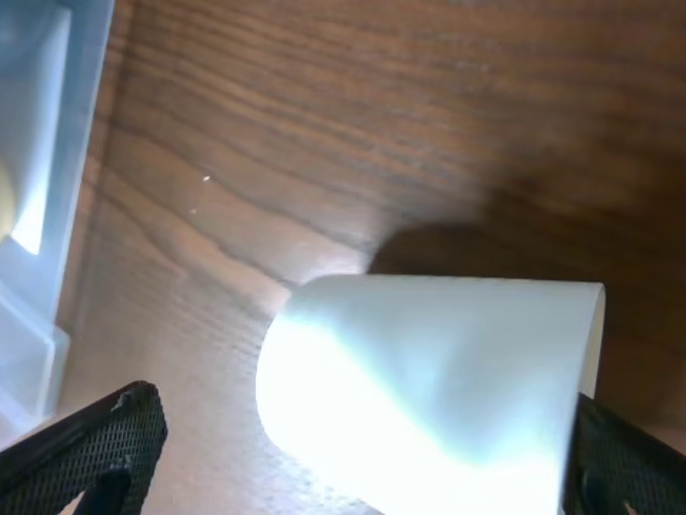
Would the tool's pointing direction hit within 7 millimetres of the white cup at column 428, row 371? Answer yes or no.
No

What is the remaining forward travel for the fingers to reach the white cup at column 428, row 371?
0.4 inches

